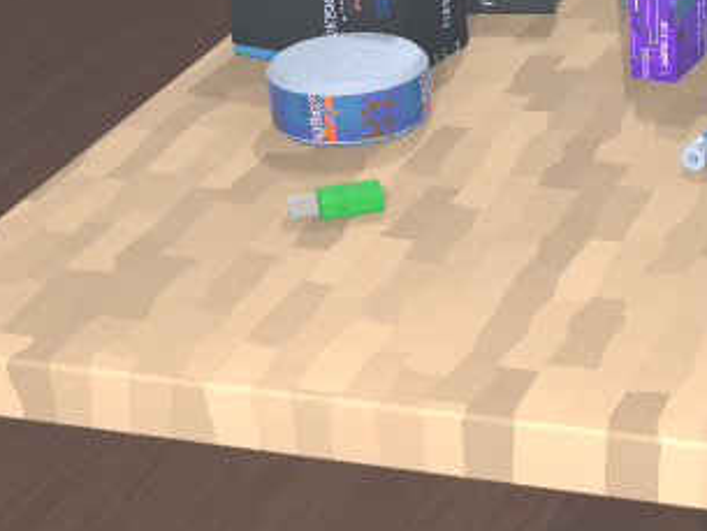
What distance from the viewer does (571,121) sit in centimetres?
105.1

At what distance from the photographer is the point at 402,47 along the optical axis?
1070 millimetres

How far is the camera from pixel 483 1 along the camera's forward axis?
1.212 metres

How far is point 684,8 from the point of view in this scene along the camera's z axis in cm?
108.3

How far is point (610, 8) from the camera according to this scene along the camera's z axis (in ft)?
3.967
